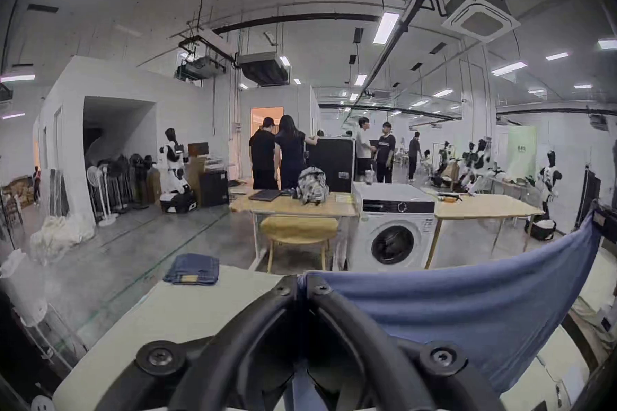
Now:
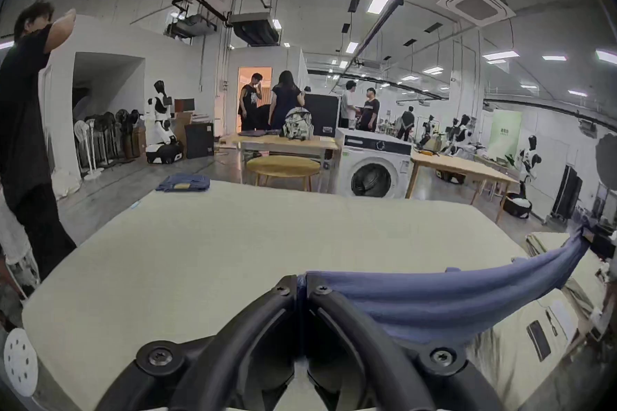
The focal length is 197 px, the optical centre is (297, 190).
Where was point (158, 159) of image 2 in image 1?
[173, 208]
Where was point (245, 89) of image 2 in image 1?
[257, 136]
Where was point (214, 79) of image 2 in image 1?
[227, 122]
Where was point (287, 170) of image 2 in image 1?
[303, 233]
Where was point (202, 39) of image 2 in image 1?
[213, 81]
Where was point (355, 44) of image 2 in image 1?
[363, 76]
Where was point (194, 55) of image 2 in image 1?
[205, 98]
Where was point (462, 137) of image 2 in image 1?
[481, 164]
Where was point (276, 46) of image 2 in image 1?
[286, 85]
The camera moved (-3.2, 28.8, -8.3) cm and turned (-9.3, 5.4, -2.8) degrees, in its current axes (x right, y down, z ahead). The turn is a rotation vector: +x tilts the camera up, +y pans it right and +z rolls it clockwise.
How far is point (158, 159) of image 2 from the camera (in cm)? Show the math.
In image 1: (173, 208)
Lens distortion: too large to triangulate
Estimated depth: about 299.9 cm
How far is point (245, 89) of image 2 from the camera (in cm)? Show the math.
In image 1: (257, 136)
Lens distortion: too large to triangulate
Estimated depth: about 338.4 cm
